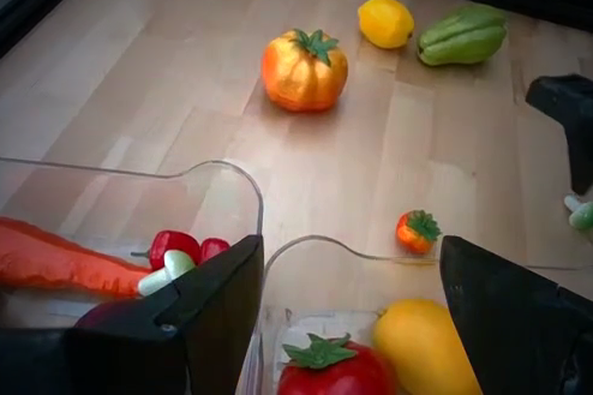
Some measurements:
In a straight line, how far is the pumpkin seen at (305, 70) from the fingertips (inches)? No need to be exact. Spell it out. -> ten inches
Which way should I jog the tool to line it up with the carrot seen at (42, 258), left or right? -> left
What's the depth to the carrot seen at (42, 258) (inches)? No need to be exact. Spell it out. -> ten inches
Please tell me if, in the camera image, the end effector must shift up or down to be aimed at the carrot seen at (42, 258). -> down
